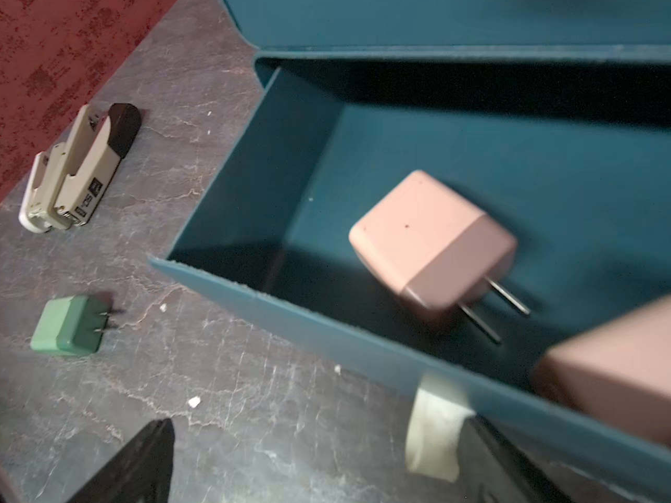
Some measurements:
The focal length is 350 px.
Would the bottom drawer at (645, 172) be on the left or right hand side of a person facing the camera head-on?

left

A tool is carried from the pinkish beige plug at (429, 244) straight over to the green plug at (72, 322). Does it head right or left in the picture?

left

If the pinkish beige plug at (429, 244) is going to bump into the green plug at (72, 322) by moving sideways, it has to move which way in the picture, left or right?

left

